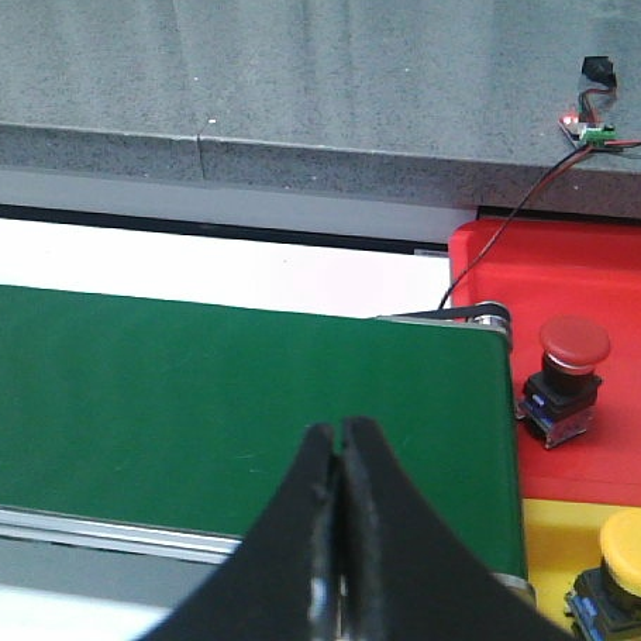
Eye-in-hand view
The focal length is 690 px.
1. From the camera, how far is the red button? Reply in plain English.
The depth of the red button is 383 mm.
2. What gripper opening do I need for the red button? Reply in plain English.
The true width of the red button is 36 mm.
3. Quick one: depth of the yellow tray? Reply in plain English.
The distance between the lens and the yellow tray is 348 mm.
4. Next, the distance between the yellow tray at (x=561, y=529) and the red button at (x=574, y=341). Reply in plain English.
The vector from the yellow tray at (x=561, y=529) to the red button at (x=574, y=341) has a length of 99 mm.
